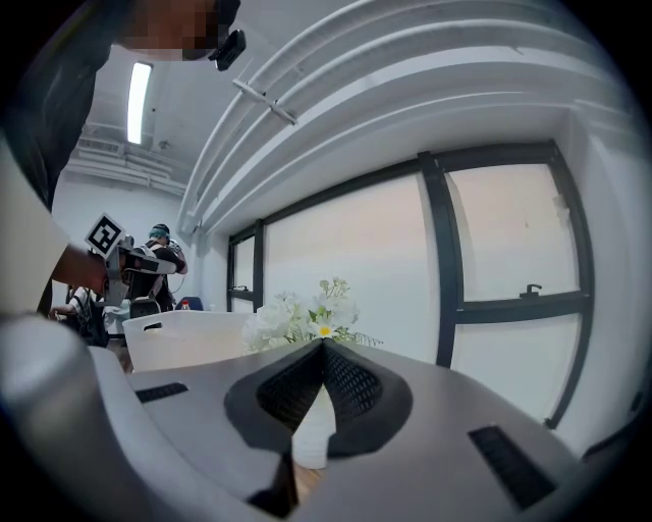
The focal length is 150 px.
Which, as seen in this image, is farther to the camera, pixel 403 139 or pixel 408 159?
pixel 408 159

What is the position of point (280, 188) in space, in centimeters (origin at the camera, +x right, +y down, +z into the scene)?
(-33.9, -56.6, 106.9)

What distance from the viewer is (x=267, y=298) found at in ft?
5.04

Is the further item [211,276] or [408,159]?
[211,276]

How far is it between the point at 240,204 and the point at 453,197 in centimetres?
177.2

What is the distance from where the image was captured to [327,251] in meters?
1.14

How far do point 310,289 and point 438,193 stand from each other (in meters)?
1.06

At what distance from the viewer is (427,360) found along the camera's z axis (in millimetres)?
677

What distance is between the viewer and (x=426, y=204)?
76.0 centimetres

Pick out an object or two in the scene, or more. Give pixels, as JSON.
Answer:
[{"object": "flowers", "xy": [306, 316]}, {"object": "basket", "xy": [183, 336]}]

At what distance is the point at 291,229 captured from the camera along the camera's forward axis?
1.39m

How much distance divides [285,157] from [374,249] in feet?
3.05

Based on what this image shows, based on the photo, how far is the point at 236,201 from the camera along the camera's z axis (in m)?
1.51

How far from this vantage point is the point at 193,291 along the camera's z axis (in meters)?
2.05

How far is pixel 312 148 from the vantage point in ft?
2.92

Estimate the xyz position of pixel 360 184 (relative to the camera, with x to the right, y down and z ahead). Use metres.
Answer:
(0.233, -0.539, 0.968)

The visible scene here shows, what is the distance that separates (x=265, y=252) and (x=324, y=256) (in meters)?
0.80

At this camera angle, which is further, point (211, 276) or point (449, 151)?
point (211, 276)
